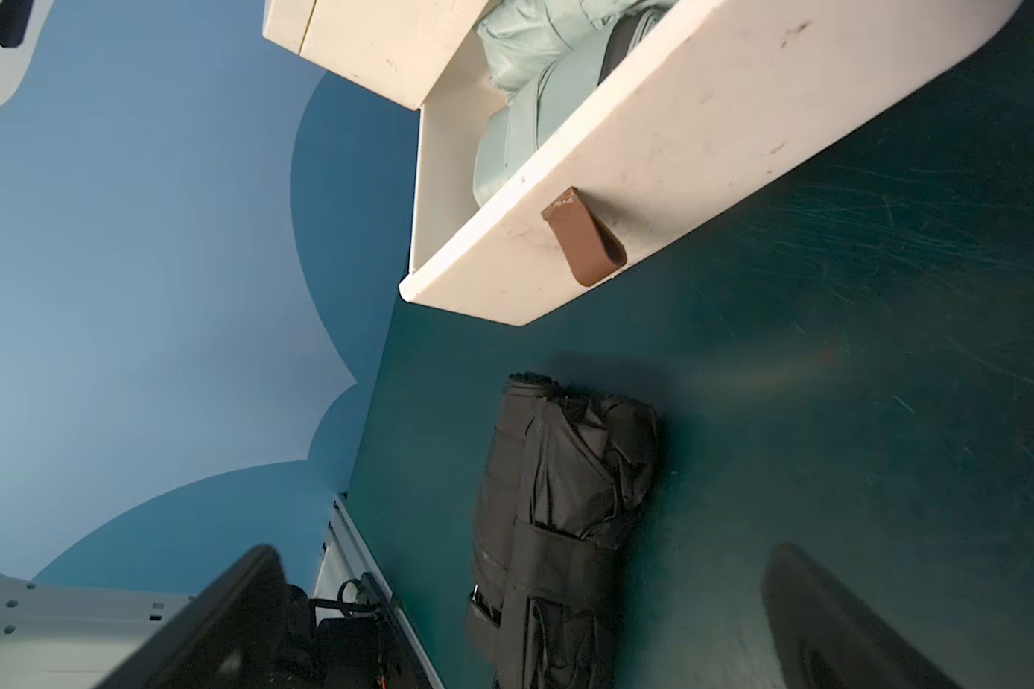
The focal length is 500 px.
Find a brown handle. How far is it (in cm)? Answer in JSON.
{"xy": [593, 250], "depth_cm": 19.3}
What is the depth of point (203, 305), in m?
0.72
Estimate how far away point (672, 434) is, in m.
0.28
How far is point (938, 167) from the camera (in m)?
0.21
